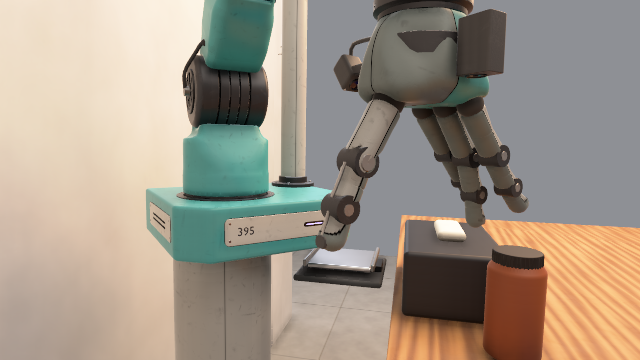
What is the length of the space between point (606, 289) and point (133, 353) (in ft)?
3.301

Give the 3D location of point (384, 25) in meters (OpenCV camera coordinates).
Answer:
(0.037, -0.088, 0.226)

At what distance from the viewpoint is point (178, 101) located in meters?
1.079

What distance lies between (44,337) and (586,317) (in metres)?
0.899

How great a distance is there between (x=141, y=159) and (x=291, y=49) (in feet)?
1.470

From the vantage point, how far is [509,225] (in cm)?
127.1

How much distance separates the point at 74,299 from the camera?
76.3cm

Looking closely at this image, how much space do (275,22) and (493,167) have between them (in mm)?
1735

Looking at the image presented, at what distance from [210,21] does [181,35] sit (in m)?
0.599

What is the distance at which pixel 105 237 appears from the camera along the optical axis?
2.741 ft

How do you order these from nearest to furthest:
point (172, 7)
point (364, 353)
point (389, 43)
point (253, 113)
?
point (389, 43), point (253, 113), point (172, 7), point (364, 353)

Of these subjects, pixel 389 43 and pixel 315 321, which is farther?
pixel 315 321

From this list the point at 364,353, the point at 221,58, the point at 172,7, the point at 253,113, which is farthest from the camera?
the point at 364,353

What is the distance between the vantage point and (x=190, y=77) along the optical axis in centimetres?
63.1

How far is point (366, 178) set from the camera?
223 millimetres

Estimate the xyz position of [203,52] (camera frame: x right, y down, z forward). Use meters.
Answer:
(-0.179, -0.196, 0.610)

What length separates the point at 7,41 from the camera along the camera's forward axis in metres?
0.618

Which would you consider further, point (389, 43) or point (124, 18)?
point (124, 18)

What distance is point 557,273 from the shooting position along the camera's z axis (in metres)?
0.802

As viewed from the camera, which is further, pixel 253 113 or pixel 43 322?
pixel 43 322

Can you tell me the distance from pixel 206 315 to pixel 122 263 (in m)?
0.367

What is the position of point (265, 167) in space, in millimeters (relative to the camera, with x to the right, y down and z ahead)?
(-91, -21, 662)

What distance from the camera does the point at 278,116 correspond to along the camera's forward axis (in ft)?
6.244
